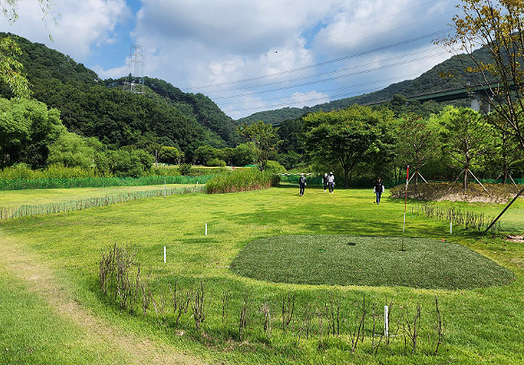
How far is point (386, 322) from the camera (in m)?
3.846
